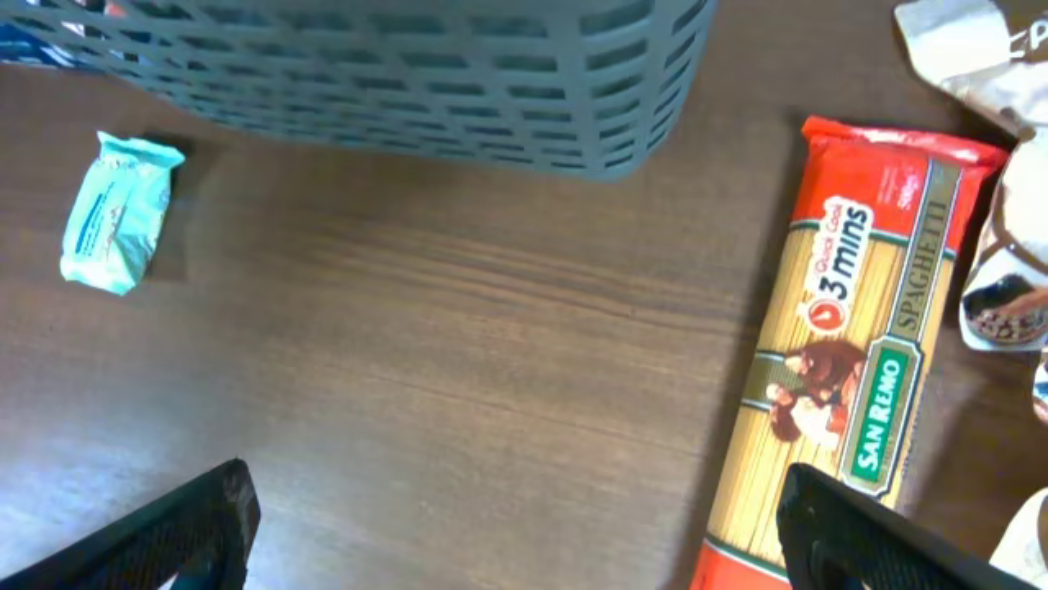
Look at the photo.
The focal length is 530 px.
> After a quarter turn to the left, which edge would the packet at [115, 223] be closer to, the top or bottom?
bottom
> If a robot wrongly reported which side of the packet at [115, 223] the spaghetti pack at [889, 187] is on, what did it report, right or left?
left
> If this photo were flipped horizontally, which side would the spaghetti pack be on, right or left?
left
